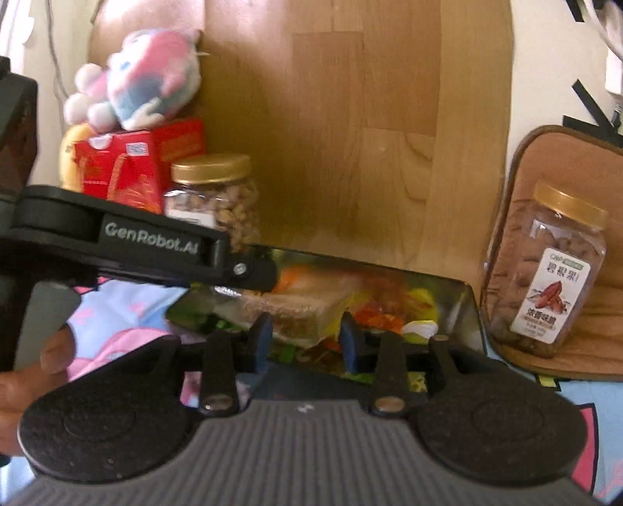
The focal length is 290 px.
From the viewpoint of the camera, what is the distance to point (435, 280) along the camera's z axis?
0.223 metres

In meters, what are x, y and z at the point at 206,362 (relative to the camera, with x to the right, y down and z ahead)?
(-0.027, 0.031, 0.072)

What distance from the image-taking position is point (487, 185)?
11.35 inches

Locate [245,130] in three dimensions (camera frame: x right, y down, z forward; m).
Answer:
(-0.080, -0.164, 0.373)

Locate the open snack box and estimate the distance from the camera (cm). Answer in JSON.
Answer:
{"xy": [463, 308], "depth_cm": 20.2}

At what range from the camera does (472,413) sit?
0.154 ft

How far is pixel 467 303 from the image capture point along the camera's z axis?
0.198m

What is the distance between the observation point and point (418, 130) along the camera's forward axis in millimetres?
294

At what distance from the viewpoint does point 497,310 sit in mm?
260

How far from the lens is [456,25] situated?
8.37 inches

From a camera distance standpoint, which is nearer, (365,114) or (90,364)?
(90,364)

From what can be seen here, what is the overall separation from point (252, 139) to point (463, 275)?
13.41 inches

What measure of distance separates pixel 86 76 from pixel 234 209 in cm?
34.6

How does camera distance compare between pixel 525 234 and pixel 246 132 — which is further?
pixel 246 132

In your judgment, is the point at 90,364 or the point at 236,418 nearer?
the point at 236,418

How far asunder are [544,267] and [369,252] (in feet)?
0.755

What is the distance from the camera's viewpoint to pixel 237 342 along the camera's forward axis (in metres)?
0.091

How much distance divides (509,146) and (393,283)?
0.720 ft
